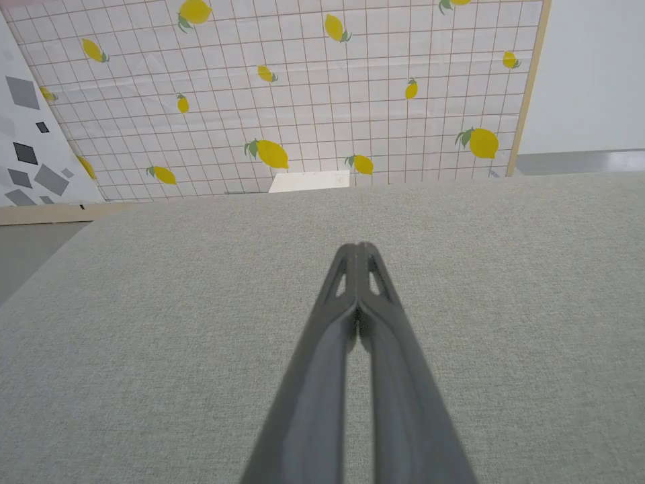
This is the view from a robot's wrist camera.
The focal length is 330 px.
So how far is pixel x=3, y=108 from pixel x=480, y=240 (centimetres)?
126 cm

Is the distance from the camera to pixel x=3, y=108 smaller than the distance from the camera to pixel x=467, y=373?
no

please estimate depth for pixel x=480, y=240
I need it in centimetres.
32 cm

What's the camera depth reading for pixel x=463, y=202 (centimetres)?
38 cm

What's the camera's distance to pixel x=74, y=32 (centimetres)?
79 cm

